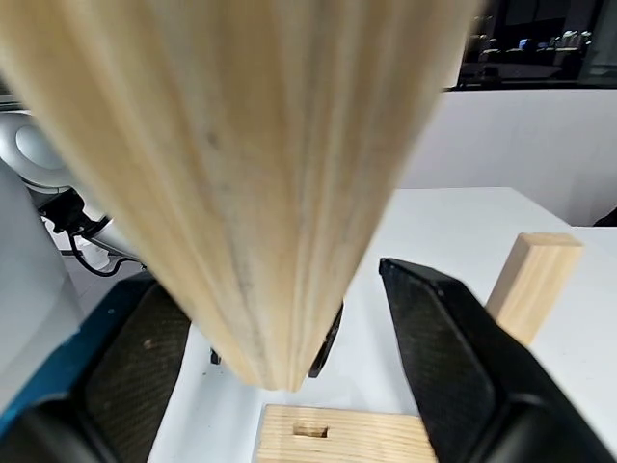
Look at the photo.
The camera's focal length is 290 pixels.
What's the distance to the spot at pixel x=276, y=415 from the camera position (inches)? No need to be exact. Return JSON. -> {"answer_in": 12}
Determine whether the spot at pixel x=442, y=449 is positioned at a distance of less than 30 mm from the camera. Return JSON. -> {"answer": false}
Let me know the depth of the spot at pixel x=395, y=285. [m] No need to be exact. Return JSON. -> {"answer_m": 0.09}
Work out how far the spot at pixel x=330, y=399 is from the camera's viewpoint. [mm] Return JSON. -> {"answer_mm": 346}
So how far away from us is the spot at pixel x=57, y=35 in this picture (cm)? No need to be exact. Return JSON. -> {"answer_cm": 4}
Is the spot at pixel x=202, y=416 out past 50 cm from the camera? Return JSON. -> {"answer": false}
